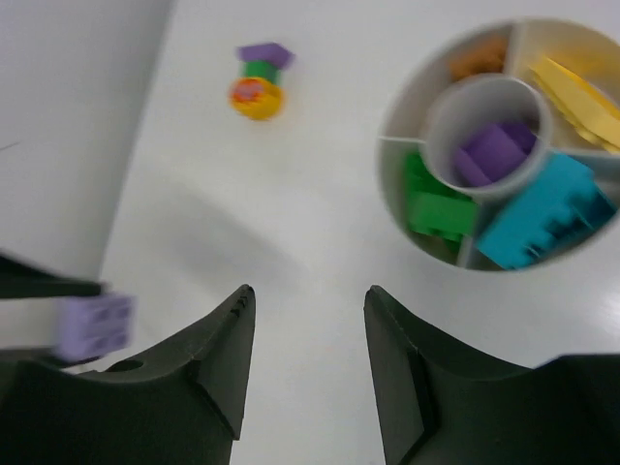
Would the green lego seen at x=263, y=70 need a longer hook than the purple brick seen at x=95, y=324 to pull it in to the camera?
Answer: yes
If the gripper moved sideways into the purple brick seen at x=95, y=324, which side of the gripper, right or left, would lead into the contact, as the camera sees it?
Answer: left
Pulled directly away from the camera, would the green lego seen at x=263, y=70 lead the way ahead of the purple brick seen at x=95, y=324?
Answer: yes
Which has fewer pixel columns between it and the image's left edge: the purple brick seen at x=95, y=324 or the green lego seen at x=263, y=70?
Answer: the purple brick
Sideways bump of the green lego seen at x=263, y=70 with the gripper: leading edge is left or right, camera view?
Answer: left
